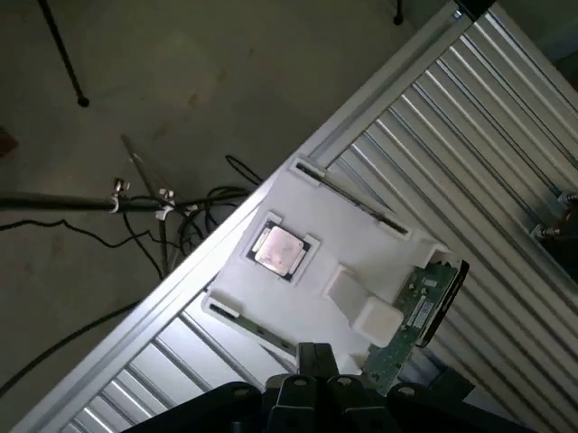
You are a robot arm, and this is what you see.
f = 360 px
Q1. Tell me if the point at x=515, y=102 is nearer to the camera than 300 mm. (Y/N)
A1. N

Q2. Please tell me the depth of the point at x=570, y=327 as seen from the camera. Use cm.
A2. 41.8 cm

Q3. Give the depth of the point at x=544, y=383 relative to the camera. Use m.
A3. 0.416 m

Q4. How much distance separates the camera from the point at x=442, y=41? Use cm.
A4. 40.3 cm

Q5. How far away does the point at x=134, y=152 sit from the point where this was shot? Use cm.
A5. 121.1 cm

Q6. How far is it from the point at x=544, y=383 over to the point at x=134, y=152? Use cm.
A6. 122.7 cm

